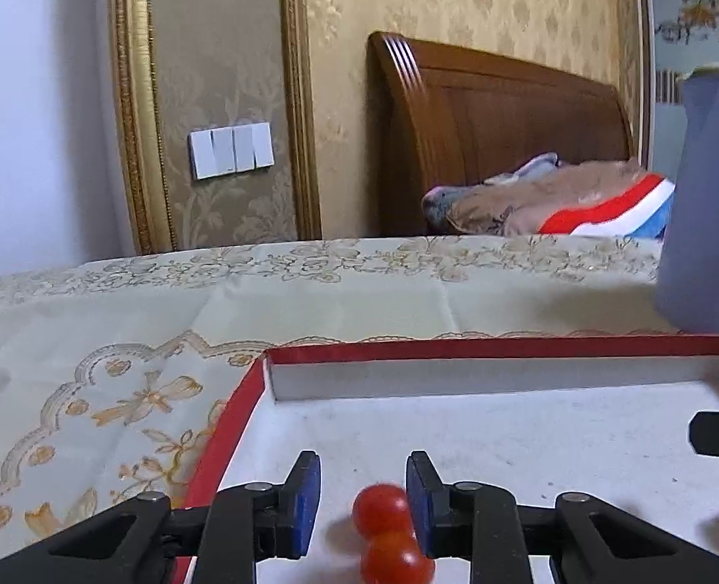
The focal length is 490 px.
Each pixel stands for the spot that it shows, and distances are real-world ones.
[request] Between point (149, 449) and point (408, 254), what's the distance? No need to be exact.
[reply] approximately 14 in
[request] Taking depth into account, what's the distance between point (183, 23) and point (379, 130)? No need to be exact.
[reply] approximately 23 in
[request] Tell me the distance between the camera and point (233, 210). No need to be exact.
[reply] approximately 37 in
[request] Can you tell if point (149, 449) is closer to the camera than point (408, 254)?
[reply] yep
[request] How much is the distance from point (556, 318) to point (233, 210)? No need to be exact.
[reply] approximately 28 in
